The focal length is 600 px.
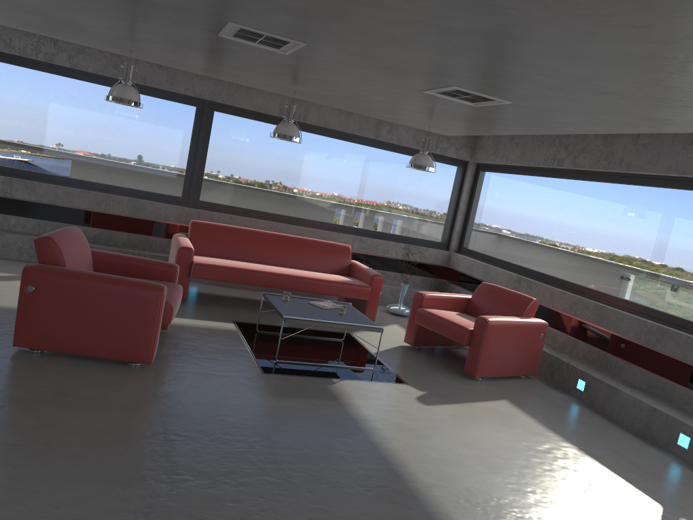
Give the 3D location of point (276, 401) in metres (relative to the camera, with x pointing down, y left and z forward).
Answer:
(1.08, 0.54, 4.59)

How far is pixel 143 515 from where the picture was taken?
9.37 ft

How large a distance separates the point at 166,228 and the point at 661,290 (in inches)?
243

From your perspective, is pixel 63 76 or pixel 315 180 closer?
pixel 63 76

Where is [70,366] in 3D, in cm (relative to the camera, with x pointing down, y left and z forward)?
(79, 205, 446)

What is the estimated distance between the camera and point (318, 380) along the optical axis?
17.3 feet

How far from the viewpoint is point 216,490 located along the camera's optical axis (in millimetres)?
3197

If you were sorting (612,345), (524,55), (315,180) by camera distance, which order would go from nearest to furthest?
(524,55), (612,345), (315,180)

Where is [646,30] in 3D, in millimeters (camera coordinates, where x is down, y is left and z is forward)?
(-1009, -1322, 2643)

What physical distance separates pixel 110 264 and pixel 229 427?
2305mm

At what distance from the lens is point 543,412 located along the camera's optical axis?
18.5ft

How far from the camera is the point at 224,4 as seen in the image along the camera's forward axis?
365 centimetres

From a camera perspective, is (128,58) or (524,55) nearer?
(524,55)

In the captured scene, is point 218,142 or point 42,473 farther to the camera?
point 218,142

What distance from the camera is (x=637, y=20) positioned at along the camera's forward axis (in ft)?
8.35

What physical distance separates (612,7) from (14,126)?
24.2 feet

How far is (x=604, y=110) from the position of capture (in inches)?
177

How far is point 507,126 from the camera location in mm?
6305

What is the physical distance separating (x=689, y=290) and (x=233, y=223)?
5.72 meters

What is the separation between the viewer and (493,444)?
461 cm

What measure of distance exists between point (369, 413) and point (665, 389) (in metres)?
3.10

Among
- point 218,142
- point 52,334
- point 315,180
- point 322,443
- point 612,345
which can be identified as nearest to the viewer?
point 322,443

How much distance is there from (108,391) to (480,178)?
705 centimetres
